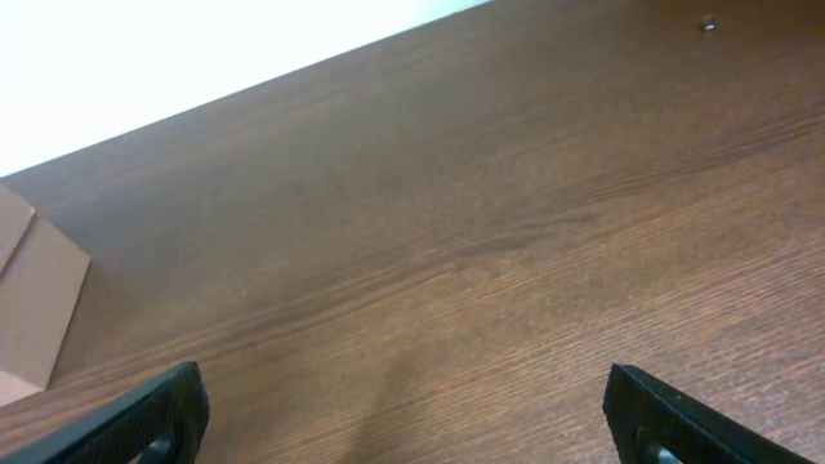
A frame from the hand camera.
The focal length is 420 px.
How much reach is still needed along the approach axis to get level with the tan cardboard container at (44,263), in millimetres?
About 210 millimetres along the axis.
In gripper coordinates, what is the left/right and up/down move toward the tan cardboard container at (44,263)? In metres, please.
Go 0.287 metres to the left and 0.087 metres down.
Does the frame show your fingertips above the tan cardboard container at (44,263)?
No.
